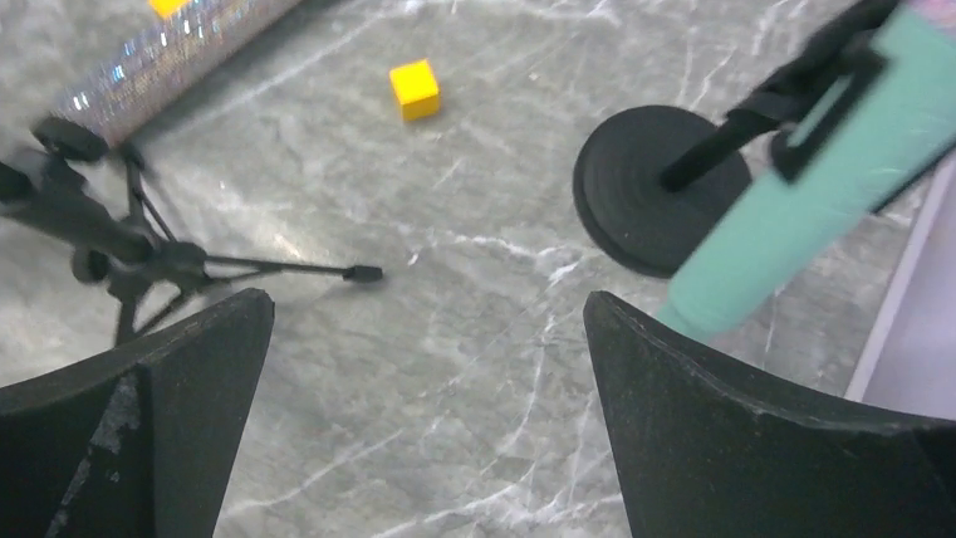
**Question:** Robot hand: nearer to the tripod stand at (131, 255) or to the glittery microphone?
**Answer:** tripod stand

